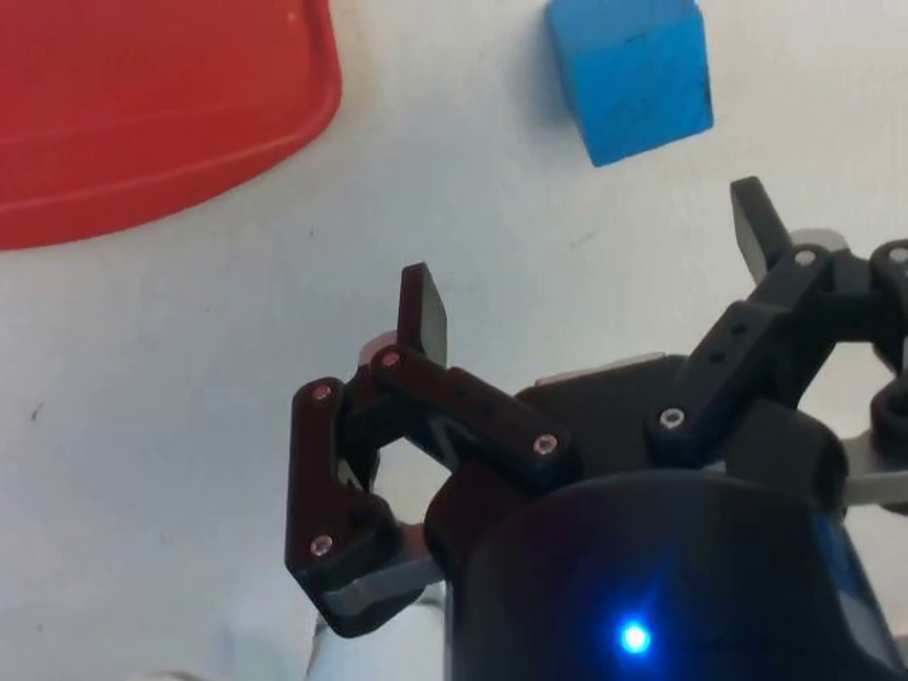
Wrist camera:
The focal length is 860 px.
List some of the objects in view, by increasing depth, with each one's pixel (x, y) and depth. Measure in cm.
1. blue cube: [634, 74]; 31.4 cm
2. red plastic tray: [115, 115]; 35.1 cm

